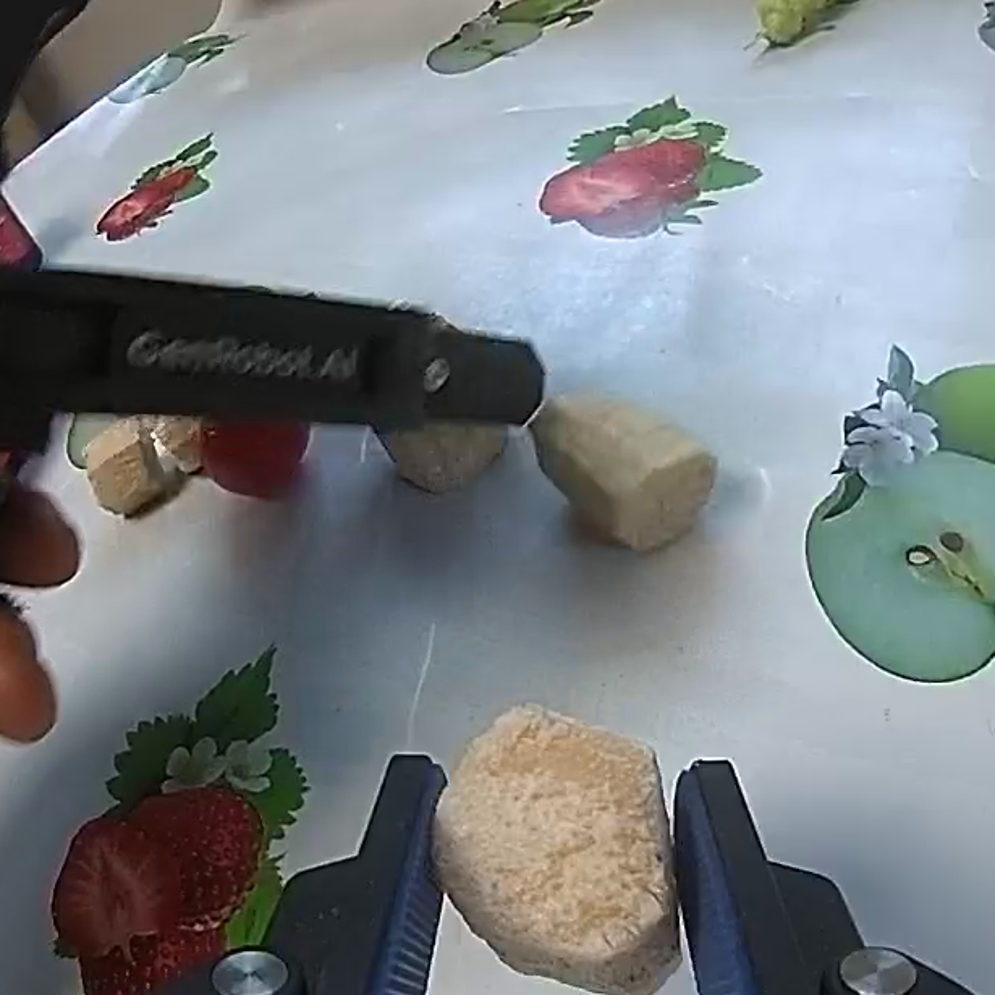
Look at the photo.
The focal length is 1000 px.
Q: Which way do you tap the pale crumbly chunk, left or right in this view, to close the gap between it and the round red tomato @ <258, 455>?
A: left
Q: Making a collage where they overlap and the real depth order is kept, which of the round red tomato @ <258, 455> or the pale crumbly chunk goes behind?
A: the round red tomato
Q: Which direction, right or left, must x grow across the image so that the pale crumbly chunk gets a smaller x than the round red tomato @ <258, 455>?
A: left
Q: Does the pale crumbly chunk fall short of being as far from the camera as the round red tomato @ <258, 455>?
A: yes
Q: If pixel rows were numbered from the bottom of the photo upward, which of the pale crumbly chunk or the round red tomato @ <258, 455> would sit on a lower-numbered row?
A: the pale crumbly chunk
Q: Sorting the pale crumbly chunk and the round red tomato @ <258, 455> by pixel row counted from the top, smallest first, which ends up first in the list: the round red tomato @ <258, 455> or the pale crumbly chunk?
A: the round red tomato
